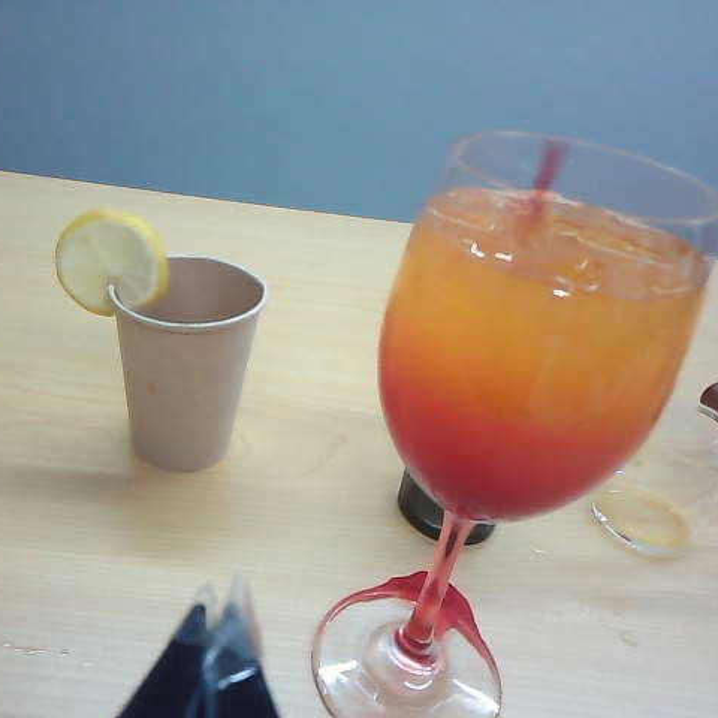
Along the approach axis only, how far from the fingertips to the beige paper cup near [184, 344] (cm)? A rough figure will do. Number only. -> 20
Lateral shift needed to align the end effector with the lemon slice (cm)? A rough figure will do. -> 7 left
The beige paper cup near [184, 344], left of the hand or right of it? -> left
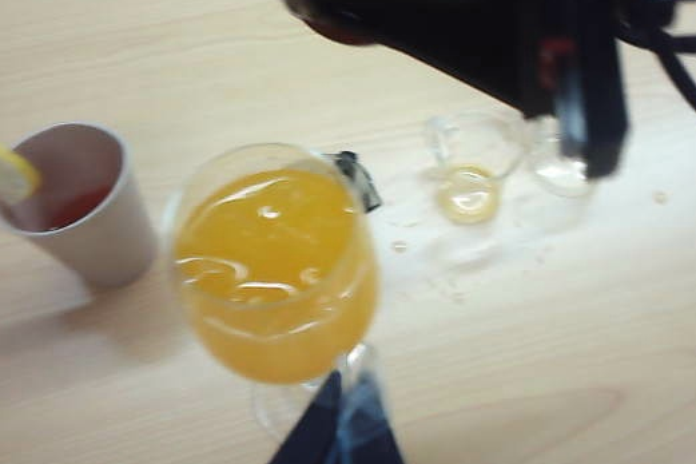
Along the approach axis only, how far from the fingertips to the cup near [118, 249] (cm)? A rough figure will do. Number only. -> 23
Lateral shift needed to align the end effector with the cup near [118, 249] (cm)? A rough figure will do. -> 17 left
The lemon slice, left of the hand or right of it? -> left
